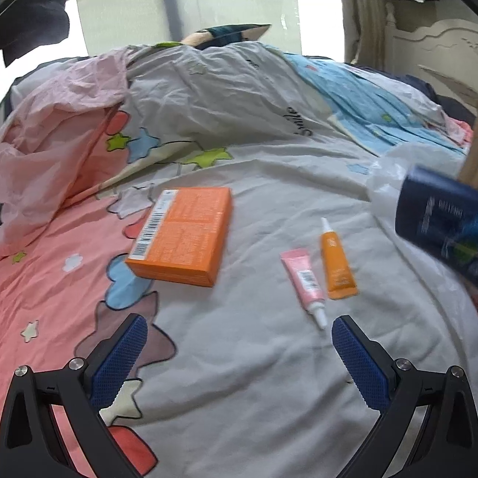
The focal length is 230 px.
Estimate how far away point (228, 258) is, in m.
0.195
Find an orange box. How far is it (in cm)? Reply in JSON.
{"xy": [183, 235], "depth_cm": 18.5}
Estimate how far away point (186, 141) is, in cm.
31.1
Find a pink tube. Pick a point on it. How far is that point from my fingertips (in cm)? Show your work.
Where the fingertips would meet: at (238, 311), depth ≈ 13.1 cm
Pink tube: at (305, 283), depth ≈ 16.9 cm
Ahead = object depth - fingertip depth = 16.9 - 13.1 = 3.8 cm
Right of the fingertips ≈ 5.1 cm
Down from the fingertips ≈ -1.0 cm
Total distance = √(ahead² + right² + down²) = √(3.8² + 5.1² + (-1.0)²) = 6.4 cm
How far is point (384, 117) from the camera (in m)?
0.378
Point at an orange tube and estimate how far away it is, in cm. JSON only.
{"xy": [336, 261], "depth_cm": 17.3}
